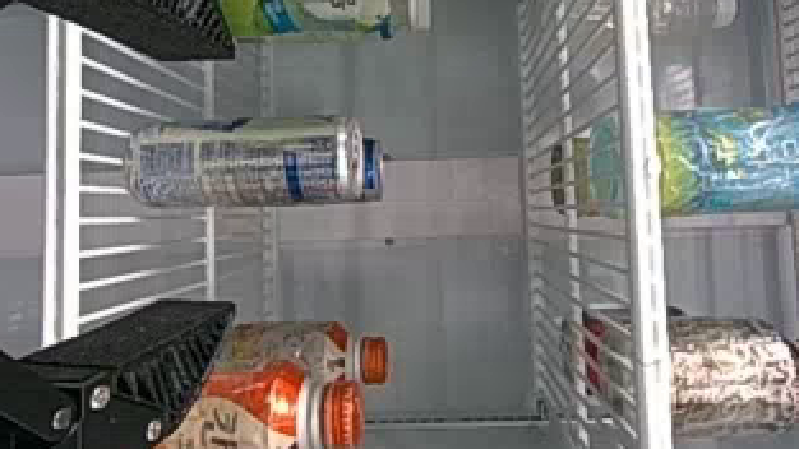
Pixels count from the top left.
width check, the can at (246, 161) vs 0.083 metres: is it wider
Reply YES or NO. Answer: NO
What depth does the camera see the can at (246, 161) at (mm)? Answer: 320
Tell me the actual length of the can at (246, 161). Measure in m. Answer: 0.136
